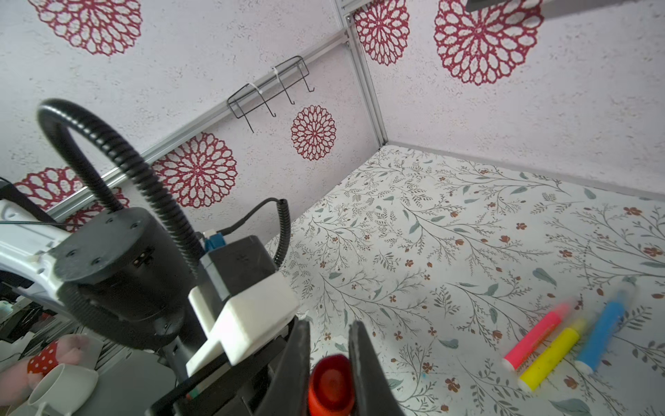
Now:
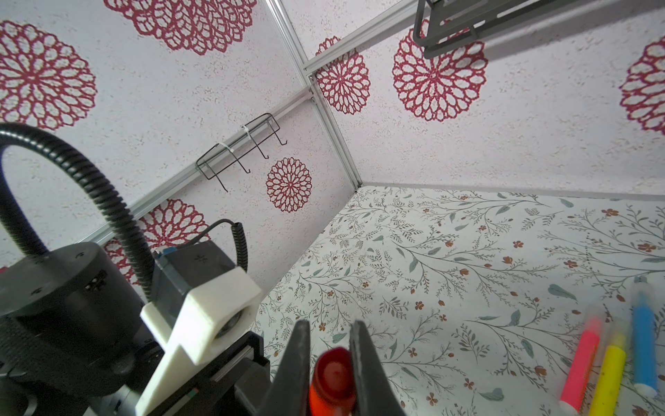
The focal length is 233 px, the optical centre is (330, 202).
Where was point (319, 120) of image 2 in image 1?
[352, 68]
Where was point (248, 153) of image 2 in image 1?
[275, 96]
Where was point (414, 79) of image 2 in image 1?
[456, 32]
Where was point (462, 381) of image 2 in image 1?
[427, 328]
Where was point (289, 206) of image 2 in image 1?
[311, 154]
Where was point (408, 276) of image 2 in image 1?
[407, 236]
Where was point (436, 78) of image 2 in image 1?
[482, 34]
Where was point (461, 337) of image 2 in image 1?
[437, 295]
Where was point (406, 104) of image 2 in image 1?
[444, 61]
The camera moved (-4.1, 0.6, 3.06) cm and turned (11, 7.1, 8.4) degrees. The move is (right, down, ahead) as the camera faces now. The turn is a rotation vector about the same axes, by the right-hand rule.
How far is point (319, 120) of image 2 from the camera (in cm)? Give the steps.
In image 1: (352, 68)
Lens distortion: small, but non-square pixels can throw off triangulation
Estimated depth: about 82.3 cm
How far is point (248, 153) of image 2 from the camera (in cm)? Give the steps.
In image 1: (275, 96)
Lens distortion: small, but non-square pixels can throw off triangulation
Estimated depth: about 65.3 cm
